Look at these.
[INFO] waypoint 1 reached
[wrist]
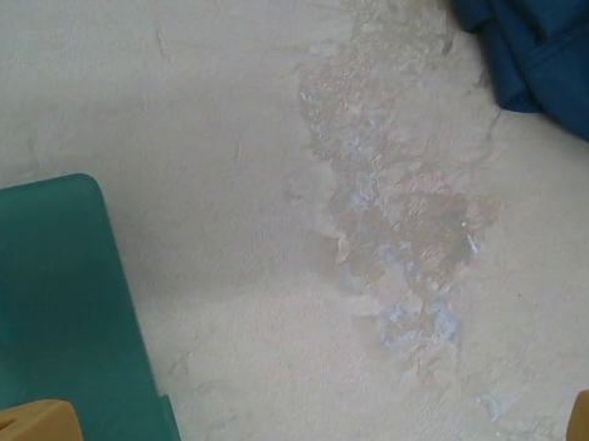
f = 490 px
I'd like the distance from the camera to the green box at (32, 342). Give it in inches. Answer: 6.7 inches
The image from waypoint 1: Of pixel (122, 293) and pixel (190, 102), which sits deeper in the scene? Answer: pixel (190, 102)
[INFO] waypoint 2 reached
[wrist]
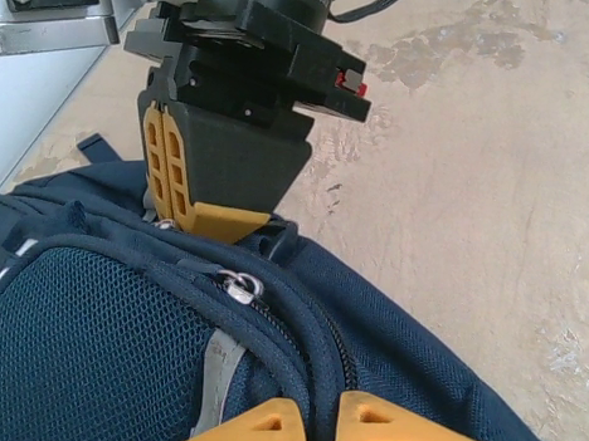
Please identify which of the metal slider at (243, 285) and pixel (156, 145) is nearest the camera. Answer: the metal slider at (243, 285)
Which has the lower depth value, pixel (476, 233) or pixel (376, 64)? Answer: pixel (476, 233)
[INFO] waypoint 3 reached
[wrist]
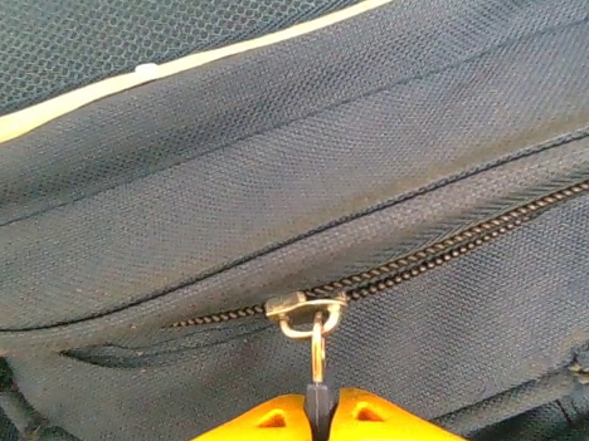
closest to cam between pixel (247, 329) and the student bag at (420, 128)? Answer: the student bag at (420, 128)
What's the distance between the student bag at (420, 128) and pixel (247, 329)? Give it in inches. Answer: 2.3 inches
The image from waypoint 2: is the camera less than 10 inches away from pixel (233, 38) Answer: yes
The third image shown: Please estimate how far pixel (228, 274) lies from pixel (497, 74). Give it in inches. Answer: 2.6 inches
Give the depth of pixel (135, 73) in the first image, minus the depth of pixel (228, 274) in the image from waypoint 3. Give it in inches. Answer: 5.3 inches
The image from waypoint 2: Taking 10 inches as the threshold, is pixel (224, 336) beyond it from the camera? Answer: no
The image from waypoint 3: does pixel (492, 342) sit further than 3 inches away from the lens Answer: yes
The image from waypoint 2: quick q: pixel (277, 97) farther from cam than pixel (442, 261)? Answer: no
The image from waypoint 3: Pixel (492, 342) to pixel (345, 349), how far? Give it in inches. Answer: 1.3 inches
